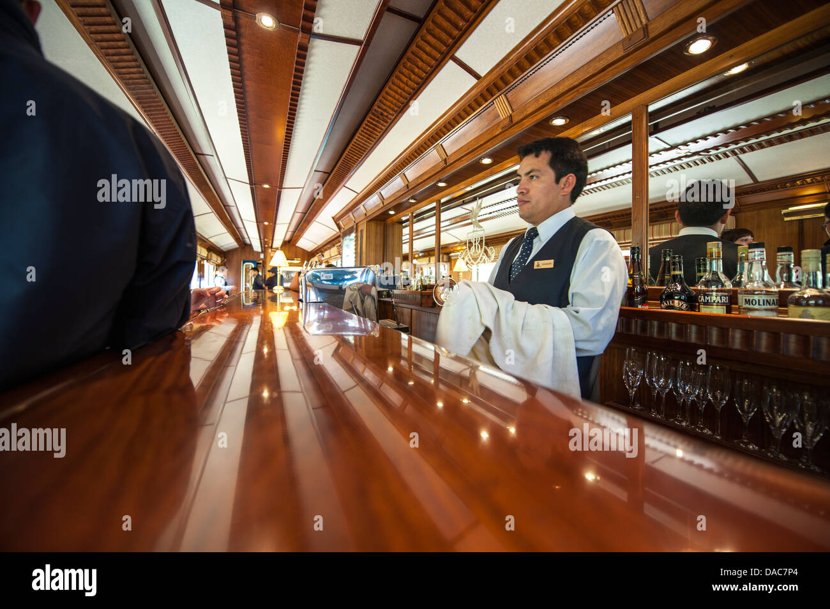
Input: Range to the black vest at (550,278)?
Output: Approx. 52.7 inches.
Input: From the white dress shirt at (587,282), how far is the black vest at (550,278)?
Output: Approx. 6.2 inches.
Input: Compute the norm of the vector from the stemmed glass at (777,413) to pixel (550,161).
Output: Approx. 40.7 inches.
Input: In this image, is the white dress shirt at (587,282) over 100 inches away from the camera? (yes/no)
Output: No.
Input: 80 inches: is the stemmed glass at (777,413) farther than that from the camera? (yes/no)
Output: No.
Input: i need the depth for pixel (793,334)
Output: Approx. 45.9 inches.
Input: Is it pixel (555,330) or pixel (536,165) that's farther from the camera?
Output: Pixel (536,165).
